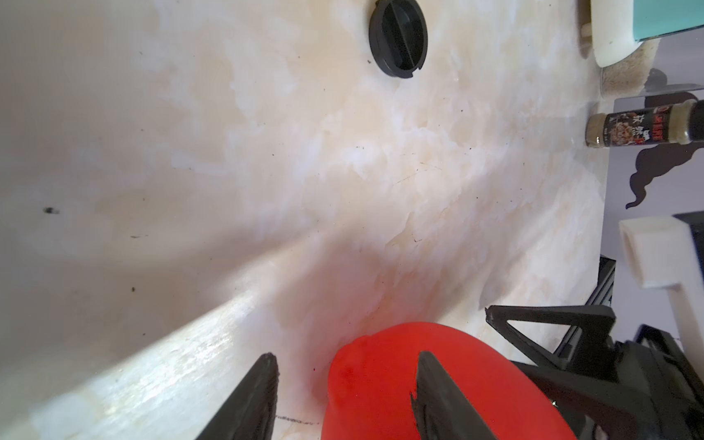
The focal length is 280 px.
Input: From the camera's point of view, which is nearer: point (552, 282) or point (308, 64)?
Output: point (308, 64)
Input: Answer this for the image: point (196, 61) closer to the camera than point (371, 391)?
Output: yep
Input: Report the depth value at point (321, 280). Give it in centimeters.
Output: 14.1
